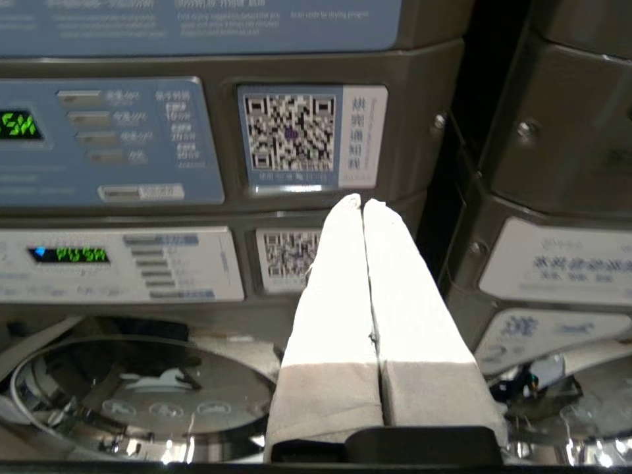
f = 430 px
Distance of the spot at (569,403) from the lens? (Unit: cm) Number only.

64.7

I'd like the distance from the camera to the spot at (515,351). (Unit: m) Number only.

0.513

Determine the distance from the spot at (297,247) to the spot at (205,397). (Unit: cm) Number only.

37.6

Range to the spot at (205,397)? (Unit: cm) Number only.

64.7

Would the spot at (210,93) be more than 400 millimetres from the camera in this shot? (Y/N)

N.

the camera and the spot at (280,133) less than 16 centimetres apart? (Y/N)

N.

